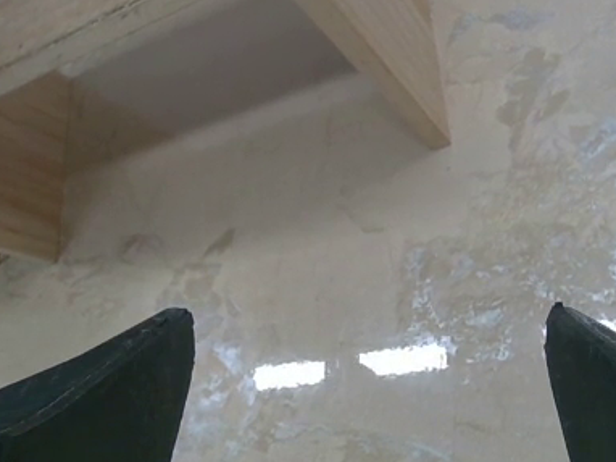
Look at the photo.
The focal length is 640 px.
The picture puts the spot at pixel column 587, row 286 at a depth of 0.36 metres.
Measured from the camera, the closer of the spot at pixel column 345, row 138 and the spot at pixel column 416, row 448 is the spot at pixel column 416, row 448.
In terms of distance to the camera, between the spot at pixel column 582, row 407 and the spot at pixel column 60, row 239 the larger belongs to the spot at pixel column 60, row 239.
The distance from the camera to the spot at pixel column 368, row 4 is 0.34 metres.
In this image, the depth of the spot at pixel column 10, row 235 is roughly 0.58 metres.
